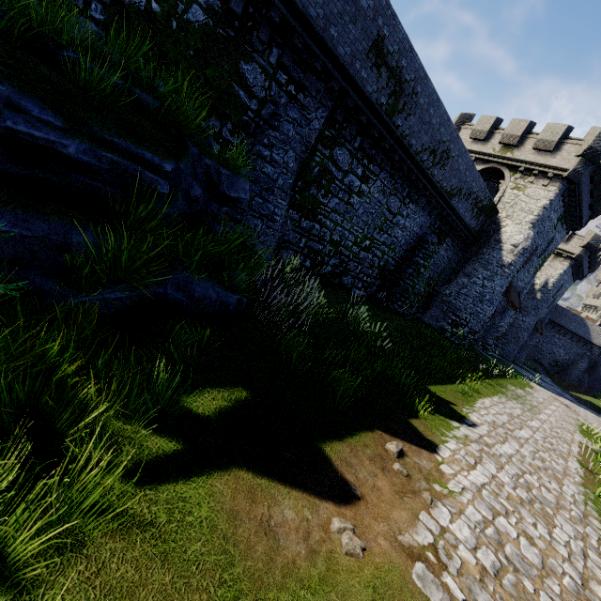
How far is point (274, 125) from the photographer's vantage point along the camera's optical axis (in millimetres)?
10523

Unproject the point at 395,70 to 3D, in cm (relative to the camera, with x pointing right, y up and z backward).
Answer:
(379, 913, -1195)

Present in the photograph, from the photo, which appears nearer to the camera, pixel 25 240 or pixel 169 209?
pixel 25 240

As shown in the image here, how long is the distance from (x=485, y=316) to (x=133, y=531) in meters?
26.4

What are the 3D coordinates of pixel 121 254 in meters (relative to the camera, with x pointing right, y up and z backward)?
(-2.42, 0.62, -4.07)

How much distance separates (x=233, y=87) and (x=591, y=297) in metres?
69.7

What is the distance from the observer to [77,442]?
2592 millimetres

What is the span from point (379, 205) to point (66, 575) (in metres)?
16.9

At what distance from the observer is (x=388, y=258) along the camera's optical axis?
1923 cm

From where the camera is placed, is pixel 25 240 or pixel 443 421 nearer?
pixel 25 240

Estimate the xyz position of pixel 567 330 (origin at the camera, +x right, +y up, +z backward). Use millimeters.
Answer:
(42425, -4697, -47719)

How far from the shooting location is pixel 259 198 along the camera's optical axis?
10.5m

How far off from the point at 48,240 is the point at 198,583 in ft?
12.5

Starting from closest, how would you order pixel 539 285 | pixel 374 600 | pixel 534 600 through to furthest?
1. pixel 374 600
2. pixel 534 600
3. pixel 539 285

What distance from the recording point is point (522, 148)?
23.0 meters

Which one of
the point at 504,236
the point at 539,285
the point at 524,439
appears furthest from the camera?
the point at 539,285

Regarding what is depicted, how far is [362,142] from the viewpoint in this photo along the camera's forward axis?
13.4 m

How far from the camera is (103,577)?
1.90 m

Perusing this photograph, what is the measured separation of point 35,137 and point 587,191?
3284 centimetres

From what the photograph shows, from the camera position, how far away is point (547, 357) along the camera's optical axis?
49250 mm

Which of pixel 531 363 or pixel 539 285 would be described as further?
pixel 531 363

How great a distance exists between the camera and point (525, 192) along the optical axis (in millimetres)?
22766

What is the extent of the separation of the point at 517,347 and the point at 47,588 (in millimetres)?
46417
